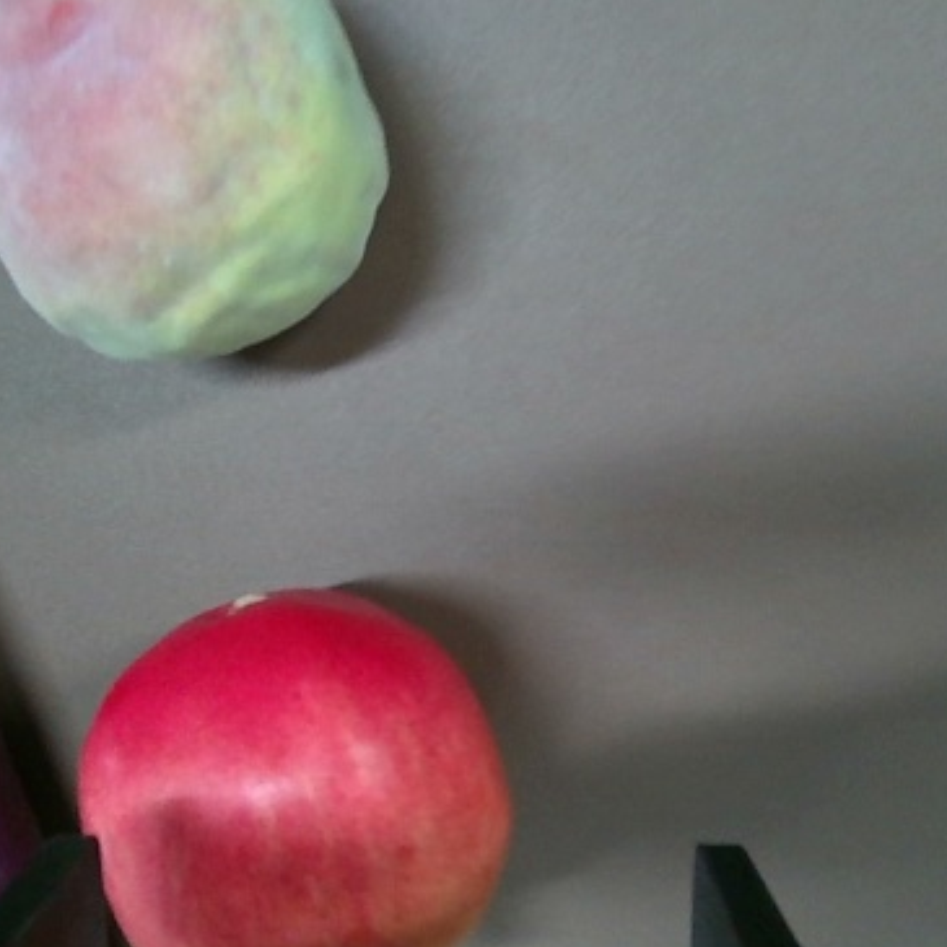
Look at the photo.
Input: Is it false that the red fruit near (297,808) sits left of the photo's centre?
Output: no
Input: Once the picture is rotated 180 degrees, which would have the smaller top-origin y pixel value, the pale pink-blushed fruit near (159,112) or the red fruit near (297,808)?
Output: the red fruit
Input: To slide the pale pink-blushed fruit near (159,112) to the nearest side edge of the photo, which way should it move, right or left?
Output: left
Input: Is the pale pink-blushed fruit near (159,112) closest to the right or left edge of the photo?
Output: left
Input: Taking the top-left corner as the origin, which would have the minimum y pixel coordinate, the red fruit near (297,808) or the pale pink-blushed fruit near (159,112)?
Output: the pale pink-blushed fruit
